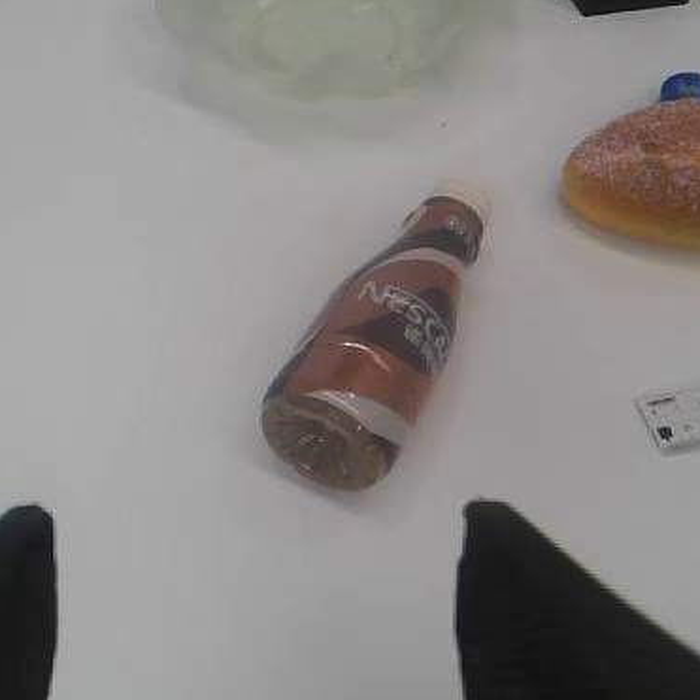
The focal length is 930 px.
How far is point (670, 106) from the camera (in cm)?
44.6
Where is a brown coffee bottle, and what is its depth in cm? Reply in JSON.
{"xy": [344, 404], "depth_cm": 34.7}
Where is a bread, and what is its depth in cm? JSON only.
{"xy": [693, 172], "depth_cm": 42.8}
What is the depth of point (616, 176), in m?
0.446
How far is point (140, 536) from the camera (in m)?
0.381
